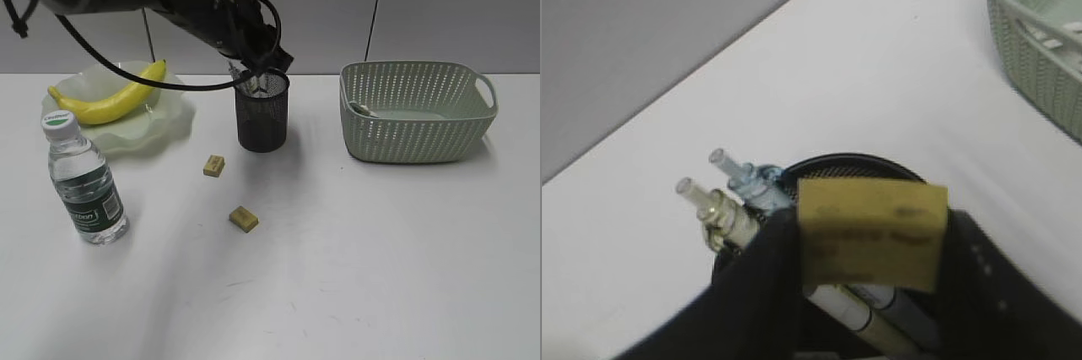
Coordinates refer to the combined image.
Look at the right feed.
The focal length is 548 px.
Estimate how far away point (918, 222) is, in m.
0.110
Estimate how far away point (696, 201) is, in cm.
16.6
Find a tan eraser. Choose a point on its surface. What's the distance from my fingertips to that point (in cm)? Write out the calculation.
Where the fingertips would meet: at (869, 264), depth ≈ 12.0 cm
Tan eraser: at (874, 212), depth ≈ 11.1 cm
Forward = object depth − fingertip depth = 11.1 − 12.0 = -0.9 cm
Right of the fingertips ≈ 0.1 cm
Down from the fingertips ≈ -1.3 cm
Distance = √(forward² + right² + down²) = √((-0.9)² + 0.1² + (-1.3)²) = 1.6 cm
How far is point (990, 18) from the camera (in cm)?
25.3
